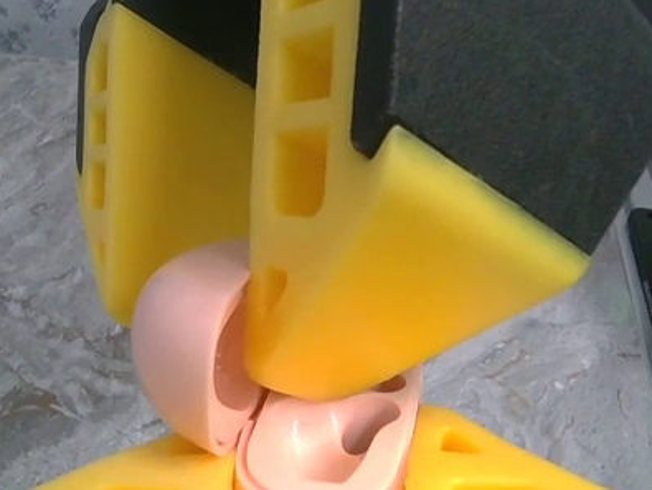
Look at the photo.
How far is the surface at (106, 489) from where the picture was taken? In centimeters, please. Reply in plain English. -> The surface at (106, 489) has a depth from the camera of 6.9 centimeters.
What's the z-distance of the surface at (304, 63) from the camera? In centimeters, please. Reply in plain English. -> The camera sees the surface at (304, 63) at a depth of 7.7 centimeters.
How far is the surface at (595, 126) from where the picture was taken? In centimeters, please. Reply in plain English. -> The distance between the lens and the surface at (595, 126) is 7.8 centimeters.
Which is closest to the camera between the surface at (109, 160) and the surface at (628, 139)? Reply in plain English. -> Out of the surface at (109, 160) and the surface at (628, 139), closest to the camera is the surface at (628, 139).
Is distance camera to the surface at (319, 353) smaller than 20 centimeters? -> yes
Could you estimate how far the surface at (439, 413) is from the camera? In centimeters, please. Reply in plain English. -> The camera is separated from the surface at (439, 413) by 8.7 centimeters.
